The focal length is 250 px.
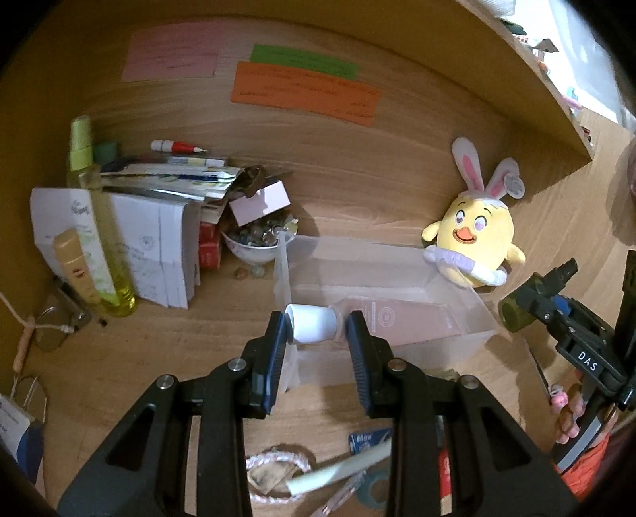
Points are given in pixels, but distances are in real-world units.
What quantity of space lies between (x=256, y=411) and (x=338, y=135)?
1.174 ft

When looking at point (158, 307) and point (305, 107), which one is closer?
point (158, 307)

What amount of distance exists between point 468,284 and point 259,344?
312mm

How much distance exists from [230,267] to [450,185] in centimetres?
43.3

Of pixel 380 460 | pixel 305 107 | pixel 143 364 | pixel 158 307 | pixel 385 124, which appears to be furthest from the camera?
pixel 385 124

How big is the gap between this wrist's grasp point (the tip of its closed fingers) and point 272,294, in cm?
19.0

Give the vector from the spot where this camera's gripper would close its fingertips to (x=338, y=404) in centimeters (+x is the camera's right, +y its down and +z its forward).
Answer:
(2.1, 11.0, 7.8)

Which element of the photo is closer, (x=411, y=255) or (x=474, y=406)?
(x=474, y=406)

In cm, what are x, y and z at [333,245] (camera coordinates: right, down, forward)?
(1.9, -1.5, 30.3)

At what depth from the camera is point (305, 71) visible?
0.26m

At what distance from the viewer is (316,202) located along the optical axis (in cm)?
39.4

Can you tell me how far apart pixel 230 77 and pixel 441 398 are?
374 mm

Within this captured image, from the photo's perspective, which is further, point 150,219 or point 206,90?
point 206,90

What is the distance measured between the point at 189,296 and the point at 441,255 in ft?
1.27

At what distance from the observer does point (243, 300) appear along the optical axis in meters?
0.29

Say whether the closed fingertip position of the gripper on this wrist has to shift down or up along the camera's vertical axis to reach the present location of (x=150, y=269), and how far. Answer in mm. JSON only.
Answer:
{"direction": "up", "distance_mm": 22}

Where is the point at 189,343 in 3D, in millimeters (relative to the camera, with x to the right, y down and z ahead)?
(-136, 91, 222)

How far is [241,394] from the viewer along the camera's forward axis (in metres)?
0.07

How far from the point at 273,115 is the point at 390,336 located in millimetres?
309

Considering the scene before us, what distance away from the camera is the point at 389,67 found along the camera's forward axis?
0.896 ft

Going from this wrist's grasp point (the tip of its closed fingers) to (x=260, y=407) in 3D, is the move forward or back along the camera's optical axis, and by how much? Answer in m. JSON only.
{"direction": "back", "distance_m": 0.067}

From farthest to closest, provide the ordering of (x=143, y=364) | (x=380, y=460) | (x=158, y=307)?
(x=158, y=307)
(x=143, y=364)
(x=380, y=460)

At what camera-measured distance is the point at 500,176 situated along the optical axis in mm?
360

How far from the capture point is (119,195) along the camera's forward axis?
0.543 ft

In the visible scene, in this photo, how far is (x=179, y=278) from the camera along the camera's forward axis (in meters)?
0.23

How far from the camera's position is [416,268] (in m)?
0.36

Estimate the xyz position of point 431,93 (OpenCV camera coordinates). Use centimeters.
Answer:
(18.7, -27.0, 30.5)
